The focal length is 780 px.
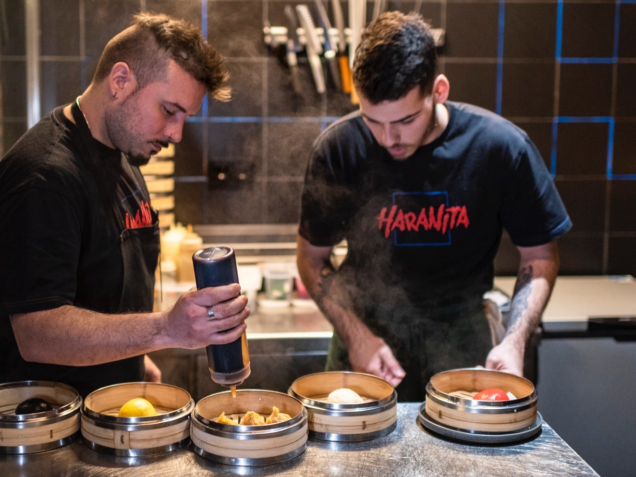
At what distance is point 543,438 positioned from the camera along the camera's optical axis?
66.9 inches

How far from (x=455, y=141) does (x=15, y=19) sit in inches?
76.8

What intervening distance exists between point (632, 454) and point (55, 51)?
2.95 m

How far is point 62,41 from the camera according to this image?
134 inches

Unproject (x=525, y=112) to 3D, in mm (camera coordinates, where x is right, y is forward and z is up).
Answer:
(974, 3737, 593)

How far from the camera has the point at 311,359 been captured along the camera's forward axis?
3.00 m

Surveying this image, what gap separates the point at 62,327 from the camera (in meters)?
1.59

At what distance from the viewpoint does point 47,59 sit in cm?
342

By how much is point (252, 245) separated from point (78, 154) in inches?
69.8

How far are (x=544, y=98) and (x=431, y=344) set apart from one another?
1.67 m

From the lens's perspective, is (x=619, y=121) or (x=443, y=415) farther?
(x=619, y=121)

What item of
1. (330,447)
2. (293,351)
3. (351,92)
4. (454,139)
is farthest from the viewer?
(351,92)

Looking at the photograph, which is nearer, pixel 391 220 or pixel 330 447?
pixel 330 447

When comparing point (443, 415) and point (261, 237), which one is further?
point (261, 237)

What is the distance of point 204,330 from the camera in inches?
56.6

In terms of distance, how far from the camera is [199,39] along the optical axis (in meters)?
1.91

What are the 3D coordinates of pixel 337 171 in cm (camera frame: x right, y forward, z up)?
(6, 253, 22)

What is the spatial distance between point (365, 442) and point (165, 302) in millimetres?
1654

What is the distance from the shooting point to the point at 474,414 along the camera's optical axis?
1.64 metres

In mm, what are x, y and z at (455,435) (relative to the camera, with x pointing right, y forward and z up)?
(285, 1654, -412)

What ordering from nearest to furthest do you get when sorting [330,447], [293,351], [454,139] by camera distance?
1. [330,447]
2. [454,139]
3. [293,351]

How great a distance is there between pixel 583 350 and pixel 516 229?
847mm

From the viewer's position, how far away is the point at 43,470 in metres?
1.47
